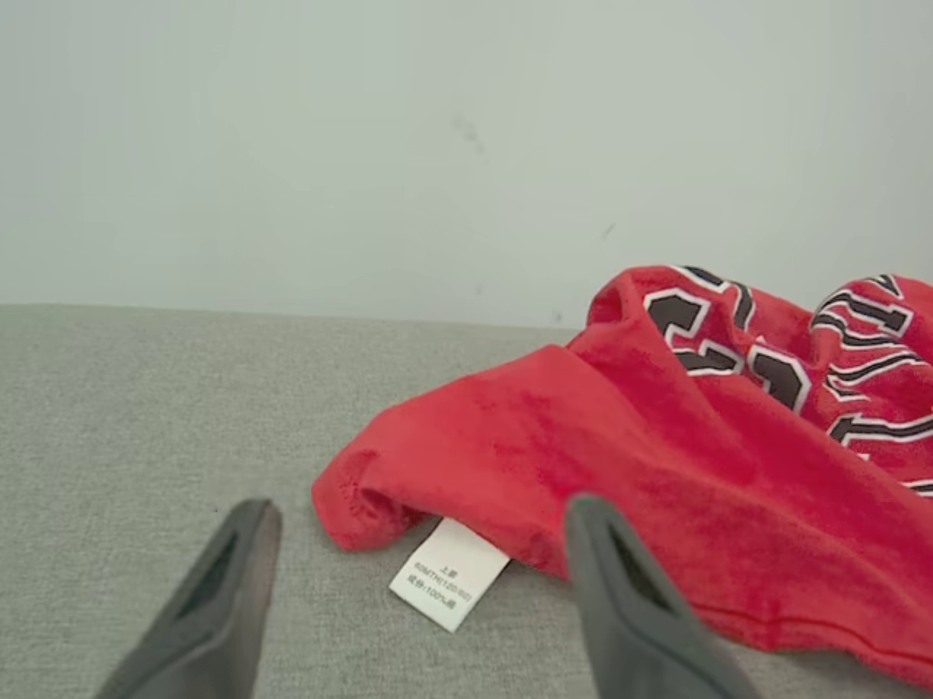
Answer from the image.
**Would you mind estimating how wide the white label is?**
2.4cm, roughly.

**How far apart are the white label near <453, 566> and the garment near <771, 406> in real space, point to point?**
About 13.0cm apart.

